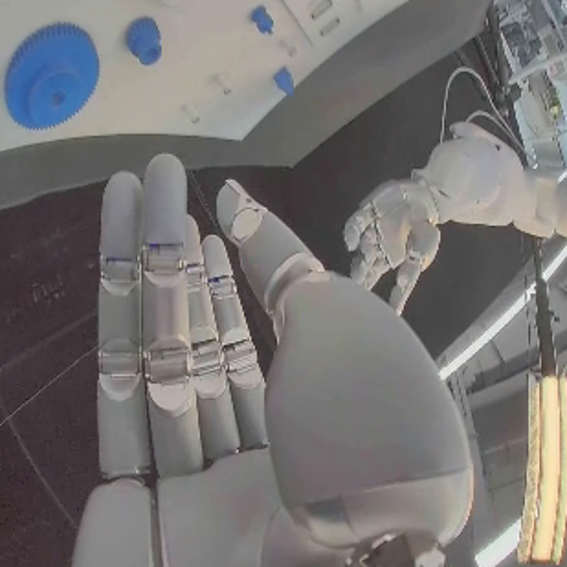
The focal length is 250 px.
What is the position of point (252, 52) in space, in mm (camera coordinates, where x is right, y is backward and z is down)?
(-32, -213, -190)

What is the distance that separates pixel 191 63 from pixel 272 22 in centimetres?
7.5

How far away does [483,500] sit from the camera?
54.30 inches

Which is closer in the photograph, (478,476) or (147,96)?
(147,96)

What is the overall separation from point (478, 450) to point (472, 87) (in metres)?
2.444

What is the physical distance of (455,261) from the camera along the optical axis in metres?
1.056

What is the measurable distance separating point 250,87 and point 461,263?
1.227m

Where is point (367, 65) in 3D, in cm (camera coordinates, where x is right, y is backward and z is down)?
(15.5, -38.1, -32.8)

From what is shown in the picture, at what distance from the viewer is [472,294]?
110.3cm

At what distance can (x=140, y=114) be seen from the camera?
19.2 centimetres

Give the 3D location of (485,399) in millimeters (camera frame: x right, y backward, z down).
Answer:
(2230, -2066, 995)

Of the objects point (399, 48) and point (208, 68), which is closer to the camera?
point (208, 68)

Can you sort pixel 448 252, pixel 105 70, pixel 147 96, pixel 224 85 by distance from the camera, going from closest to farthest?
pixel 105 70 < pixel 147 96 < pixel 224 85 < pixel 448 252

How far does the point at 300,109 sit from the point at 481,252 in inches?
46.60

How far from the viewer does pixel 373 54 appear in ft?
1.134

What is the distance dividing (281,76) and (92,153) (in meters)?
0.224

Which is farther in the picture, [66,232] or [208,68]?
[66,232]

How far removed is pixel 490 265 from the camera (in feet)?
3.496

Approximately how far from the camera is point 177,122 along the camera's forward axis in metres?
0.242

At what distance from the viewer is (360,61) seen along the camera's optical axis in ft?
1.157

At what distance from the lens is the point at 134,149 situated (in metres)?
0.231

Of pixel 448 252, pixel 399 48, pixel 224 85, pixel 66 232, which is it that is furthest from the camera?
pixel 448 252

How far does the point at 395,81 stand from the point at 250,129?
44.4 centimetres
